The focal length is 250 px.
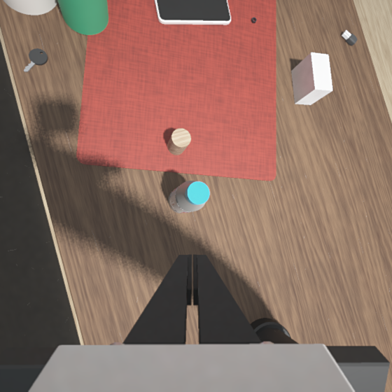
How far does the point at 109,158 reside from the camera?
416mm

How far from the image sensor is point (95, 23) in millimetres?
410

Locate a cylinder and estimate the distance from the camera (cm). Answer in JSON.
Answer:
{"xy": [178, 141], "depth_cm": 40.0}

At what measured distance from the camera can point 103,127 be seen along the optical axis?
41.9 centimetres

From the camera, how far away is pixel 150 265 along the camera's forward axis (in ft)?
1.368

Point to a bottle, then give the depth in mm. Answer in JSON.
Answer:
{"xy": [188, 196], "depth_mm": 327}

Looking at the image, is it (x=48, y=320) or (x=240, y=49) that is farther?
(x=48, y=320)

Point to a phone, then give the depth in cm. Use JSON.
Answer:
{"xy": [193, 12], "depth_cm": 47.5}

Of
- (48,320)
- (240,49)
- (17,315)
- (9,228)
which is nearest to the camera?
(240,49)

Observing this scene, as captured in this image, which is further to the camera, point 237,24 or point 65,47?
point 237,24

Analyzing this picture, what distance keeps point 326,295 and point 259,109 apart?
1.268 ft

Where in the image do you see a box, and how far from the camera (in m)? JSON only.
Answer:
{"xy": [311, 79], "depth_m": 0.474}

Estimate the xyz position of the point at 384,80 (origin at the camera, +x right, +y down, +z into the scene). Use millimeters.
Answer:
(1166, -716, 1574)

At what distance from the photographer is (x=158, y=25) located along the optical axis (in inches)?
18.22

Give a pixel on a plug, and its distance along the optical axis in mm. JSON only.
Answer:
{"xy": [349, 38], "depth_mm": 567}

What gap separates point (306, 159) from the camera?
0.518 meters

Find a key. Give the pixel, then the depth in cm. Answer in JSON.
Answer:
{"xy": [36, 59], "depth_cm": 40.3}

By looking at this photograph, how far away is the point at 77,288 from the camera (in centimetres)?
38.6

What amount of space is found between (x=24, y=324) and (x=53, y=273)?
1.030ft

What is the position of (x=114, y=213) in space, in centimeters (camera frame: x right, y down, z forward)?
(-13.2, 2.9, 41.1)

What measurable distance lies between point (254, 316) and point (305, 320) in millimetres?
107

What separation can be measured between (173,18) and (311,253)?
51.3 centimetres

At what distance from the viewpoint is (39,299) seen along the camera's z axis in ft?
2.409
